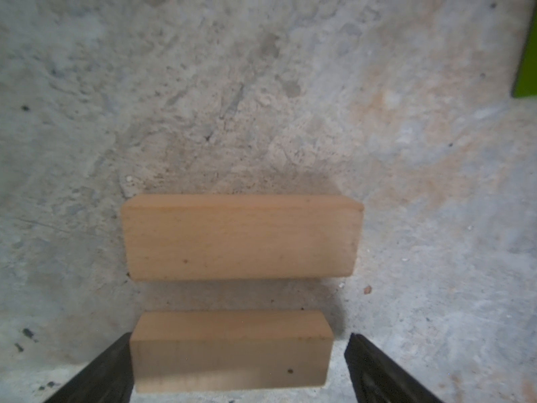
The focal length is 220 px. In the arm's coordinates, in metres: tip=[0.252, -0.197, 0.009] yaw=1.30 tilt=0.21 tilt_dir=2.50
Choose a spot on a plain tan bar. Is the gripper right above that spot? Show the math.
Plain tan bar: pixel (231, 351)
Where the gripper would land: (241, 345)
Offset right in the picture ≈ -0.005 m
Offset up in the picture ≈ 0.007 m, ignoring height (the point only appears below the landing spot because of the viewpoint)
Picture right, in the arm's axes = (cos(yaw), sin(yaw)) = (cos(1.30), sin(1.30)) = (0.267, 0.964)
Picture up, in the arm's axes = (-sin(yaw), cos(yaw)) = (-0.964, 0.267)
Move = offset right × picture right + offset up × picture up = -0.005 × (0.267, 0.964) + 0.007 × (-0.964, 0.267) = (-0.008, -0.003) m
Goal = tip + move = (0.252, -0.197) + (-0.008, -0.003) = (0.244, -0.200) m
Distance to move = √((-0.008)² + (-0.003)²) = 0.009 m
Lined up (within 0.02 m)? 0.009 < 0.02, so yes
